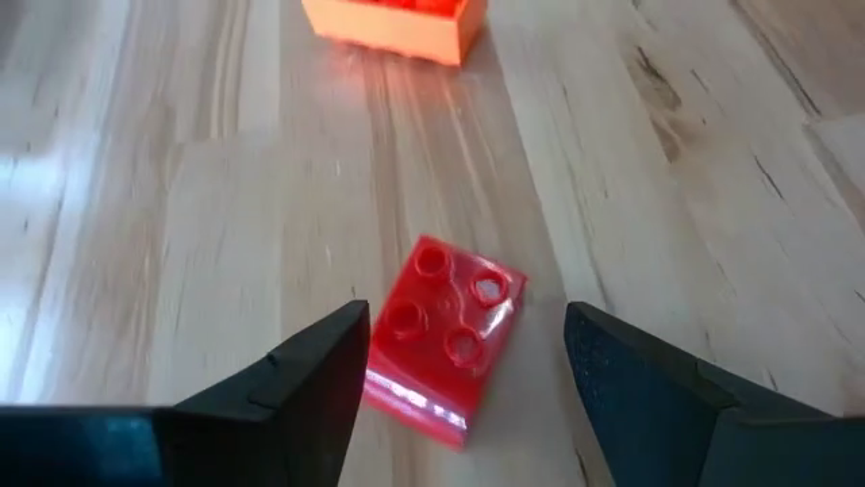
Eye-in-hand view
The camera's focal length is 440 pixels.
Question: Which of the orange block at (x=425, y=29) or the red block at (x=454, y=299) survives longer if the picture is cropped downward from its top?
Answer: the red block

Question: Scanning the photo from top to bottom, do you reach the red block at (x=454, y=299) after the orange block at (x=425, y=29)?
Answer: yes

